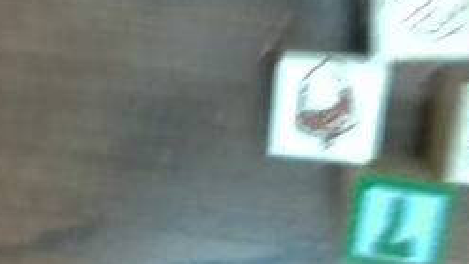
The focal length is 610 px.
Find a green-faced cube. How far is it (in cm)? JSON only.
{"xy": [400, 210], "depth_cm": 17.9}
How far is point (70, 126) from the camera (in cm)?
21.2
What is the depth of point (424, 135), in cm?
20.4
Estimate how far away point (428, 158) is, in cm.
20.2
